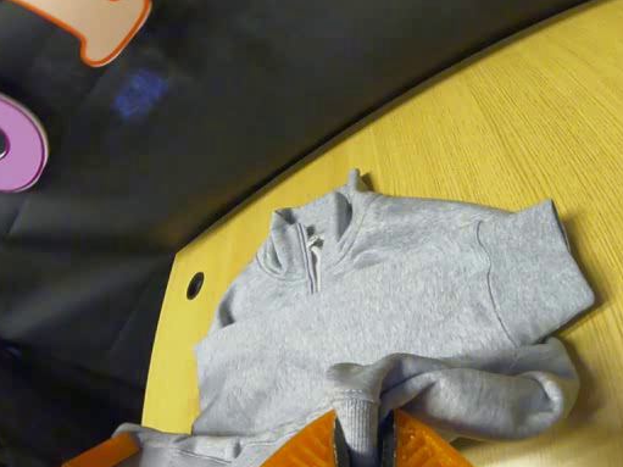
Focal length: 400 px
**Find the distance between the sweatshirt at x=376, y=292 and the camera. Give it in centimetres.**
32.4 centimetres.

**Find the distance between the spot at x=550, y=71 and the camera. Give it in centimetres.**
34.1 centimetres.

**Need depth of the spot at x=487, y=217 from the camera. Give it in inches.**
11.4 inches.

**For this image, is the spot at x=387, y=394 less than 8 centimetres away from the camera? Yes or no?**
No.

